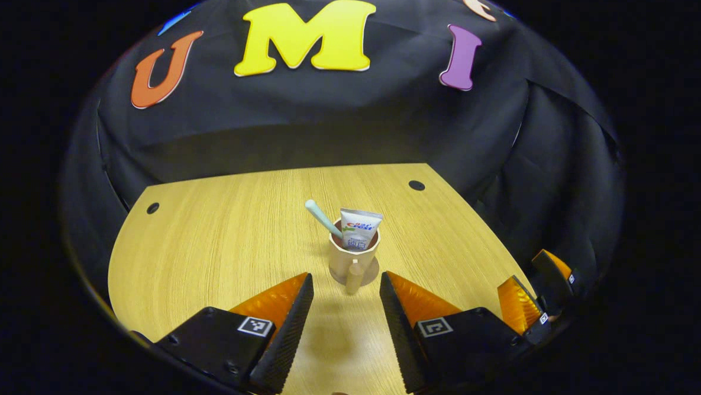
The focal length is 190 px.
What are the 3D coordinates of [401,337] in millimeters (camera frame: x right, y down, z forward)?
(27, 84, 71)

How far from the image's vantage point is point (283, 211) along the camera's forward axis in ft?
1.380

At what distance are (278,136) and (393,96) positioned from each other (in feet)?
0.965

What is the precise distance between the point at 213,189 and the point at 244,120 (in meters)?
0.258

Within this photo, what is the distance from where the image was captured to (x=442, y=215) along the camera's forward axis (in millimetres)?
453

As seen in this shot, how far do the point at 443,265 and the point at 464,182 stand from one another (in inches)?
18.58

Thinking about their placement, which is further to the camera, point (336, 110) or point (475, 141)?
point (475, 141)

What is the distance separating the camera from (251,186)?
1.566 ft

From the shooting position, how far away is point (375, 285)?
11.46 inches

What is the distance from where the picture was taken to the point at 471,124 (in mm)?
451

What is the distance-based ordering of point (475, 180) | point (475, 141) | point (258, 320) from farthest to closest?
1. point (475, 180)
2. point (475, 141)
3. point (258, 320)

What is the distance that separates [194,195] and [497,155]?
41.26 inches

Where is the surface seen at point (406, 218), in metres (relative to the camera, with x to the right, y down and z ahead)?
(0.133, 0.057, 0.431)

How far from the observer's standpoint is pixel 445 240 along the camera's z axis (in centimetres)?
38.3

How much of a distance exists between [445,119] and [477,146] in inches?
7.39

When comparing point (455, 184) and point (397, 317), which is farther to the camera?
point (455, 184)

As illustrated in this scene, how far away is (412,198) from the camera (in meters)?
0.498

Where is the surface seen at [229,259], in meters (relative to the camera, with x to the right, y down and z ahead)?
(-0.234, 0.136, 0.295)

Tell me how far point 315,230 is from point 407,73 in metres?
0.454

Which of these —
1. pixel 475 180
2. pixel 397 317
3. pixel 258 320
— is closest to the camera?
pixel 258 320

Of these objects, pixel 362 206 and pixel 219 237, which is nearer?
pixel 219 237

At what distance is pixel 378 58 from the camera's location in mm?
297

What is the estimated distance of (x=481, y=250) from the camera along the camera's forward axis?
362 mm
